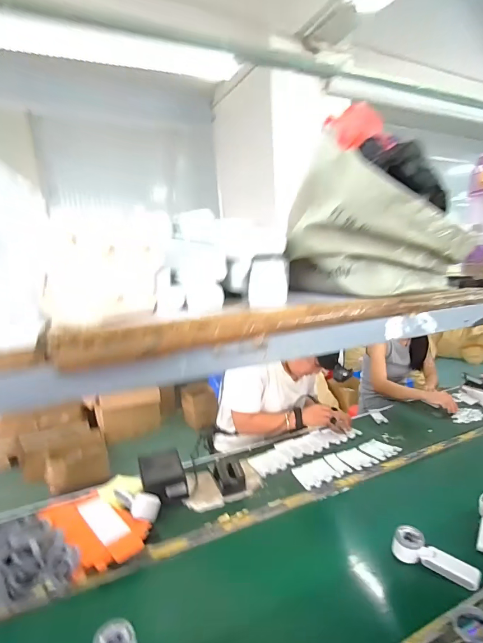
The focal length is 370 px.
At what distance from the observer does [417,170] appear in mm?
407

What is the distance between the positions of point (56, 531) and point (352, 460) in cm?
78.5

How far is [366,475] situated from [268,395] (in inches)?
16.54

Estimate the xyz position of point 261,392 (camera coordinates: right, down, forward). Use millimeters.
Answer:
(72, 254, 1240)

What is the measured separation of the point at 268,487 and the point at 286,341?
742 mm

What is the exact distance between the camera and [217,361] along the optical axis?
0.350 m

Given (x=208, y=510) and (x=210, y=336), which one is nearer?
(x=210, y=336)

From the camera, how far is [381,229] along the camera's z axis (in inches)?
15.74

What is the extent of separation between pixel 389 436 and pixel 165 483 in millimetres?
738

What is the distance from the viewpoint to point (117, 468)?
2.154 meters

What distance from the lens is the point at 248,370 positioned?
4.103 ft

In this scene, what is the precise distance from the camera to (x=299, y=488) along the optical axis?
3.071ft

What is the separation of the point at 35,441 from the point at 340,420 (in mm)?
2128

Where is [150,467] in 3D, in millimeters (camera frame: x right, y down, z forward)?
(-239, 396, 969)

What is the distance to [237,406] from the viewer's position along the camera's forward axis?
1.288 meters

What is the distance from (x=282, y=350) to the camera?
0.371m

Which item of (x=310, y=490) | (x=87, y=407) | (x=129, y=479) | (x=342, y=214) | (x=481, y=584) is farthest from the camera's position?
(x=87, y=407)

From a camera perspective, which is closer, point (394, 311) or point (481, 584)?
point (394, 311)

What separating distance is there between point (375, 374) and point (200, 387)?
4.917 ft

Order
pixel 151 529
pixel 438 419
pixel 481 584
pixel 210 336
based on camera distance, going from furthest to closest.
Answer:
pixel 438 419, pixel 151 529, pixel 481 584, pixel 210 336

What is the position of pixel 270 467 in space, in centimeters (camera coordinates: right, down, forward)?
(9.1, 44.6, 105.8)

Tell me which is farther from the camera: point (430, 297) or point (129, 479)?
point (129, 479)

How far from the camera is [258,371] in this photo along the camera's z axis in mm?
1232
